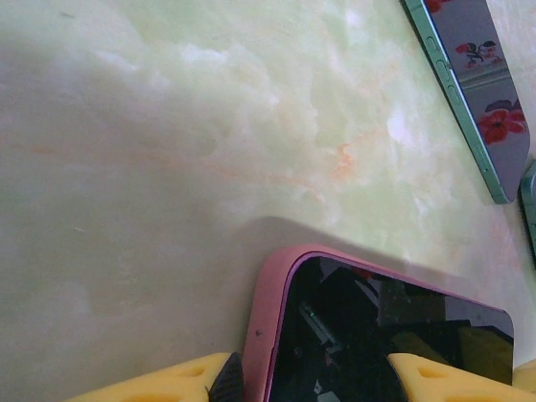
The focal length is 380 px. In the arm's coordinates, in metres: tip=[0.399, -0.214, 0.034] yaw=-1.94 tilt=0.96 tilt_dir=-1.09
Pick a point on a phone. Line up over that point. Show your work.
Phone: pixel (456, 33)
Where the gripper would land: (292, 344)
Offset right in the image ≈ 0.100 m
Offset up in the image ≈ 0.141 m
Image right, in the arm's axes = (cos(yaw), sin(yaw)) = (cos(-1.94), sin(-1.94)) = (-0.361, -0.933)
Image up, in the arm's axes = (-sin(yaw), cos(yaw)) = (0.933, -0.361)
Move = offset right × image right + offset up × image up = 0.100 × (-0.361, -0.933) + 0.141 × (0.933, -0.361) = (0.095, -0.144) m
Goal = tip + move = (0.399, -0.214) + (0.095, -0.144) = (0.494, -0.358) m
Distance to move = √(0.095² + (-0.144)²) = 0.173 m
Lined up before moving (within 0.02 m)? 0.173 ≥ 0.02, so no
